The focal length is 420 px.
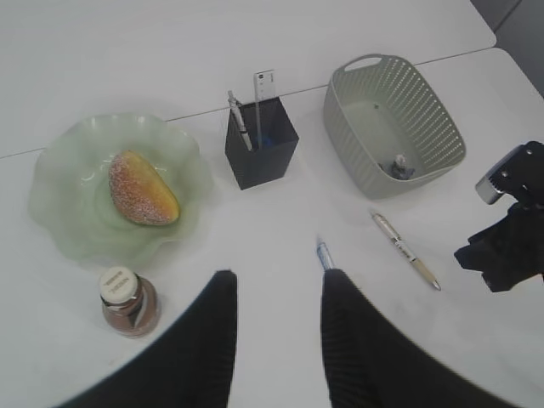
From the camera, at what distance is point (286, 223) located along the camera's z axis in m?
0.617

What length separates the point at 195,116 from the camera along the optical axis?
0.675m

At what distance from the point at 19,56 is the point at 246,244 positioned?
0.474 metres

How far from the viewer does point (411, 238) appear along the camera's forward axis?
64.2 cm

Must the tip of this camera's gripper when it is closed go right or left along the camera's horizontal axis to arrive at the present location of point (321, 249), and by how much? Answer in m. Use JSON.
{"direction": "right", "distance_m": 0.067}

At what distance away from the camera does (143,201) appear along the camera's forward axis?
52.8 cm

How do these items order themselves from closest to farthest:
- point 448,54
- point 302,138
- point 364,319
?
point 364,319, point 302,138, point 448,54

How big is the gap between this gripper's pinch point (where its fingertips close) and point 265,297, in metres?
0.457

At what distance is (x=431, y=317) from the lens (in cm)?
59.1

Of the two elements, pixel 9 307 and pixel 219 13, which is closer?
pixel 9 307

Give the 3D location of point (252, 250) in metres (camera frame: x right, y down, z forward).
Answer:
(-0.029, 0.085, 0.591)

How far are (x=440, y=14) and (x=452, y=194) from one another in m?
0.431

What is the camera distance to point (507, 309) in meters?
0.615

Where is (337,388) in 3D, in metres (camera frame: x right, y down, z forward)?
(0.015, 0.046, 0.098)

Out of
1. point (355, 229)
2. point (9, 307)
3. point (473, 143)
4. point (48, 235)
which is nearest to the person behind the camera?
point (9, 307)

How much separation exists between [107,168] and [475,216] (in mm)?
572

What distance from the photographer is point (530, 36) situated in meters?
0.968

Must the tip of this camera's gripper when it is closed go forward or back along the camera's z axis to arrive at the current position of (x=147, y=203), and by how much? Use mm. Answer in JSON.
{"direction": "forward", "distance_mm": 409}

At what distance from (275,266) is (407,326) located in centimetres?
19.8

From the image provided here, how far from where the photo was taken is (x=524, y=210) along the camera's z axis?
15.26 inches

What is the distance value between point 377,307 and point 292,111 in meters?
0.343

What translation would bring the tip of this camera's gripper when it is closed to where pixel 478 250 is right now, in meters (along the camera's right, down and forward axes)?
(0.206, 0.029, 0.306)

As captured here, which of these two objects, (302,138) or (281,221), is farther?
(302,138)

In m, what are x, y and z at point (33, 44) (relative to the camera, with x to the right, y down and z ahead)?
(-0.390, -0.237, 0.687)

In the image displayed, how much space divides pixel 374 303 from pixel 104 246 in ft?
1.215

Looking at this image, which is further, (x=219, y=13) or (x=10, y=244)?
(x=219, y=13)

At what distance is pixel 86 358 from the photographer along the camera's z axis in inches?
19.60
